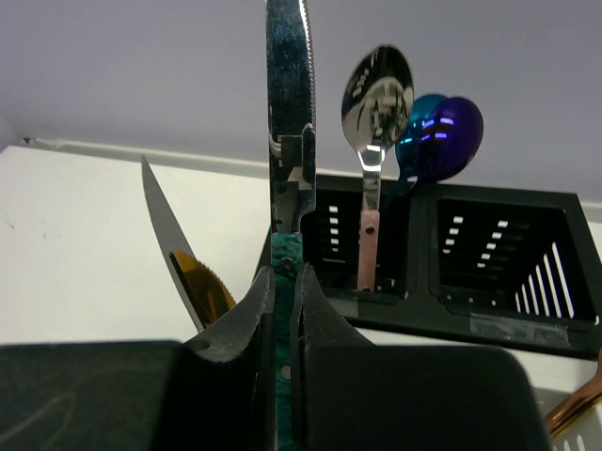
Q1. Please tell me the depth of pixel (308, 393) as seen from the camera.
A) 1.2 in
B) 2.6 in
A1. A

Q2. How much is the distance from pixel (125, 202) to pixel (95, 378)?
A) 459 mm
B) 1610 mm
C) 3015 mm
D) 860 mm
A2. A

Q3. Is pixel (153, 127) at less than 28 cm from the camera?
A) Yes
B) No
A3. B

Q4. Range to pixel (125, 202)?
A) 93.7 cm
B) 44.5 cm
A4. B

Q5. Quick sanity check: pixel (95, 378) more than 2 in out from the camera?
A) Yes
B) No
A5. B

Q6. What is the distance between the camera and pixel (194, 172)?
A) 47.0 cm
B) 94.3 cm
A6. A

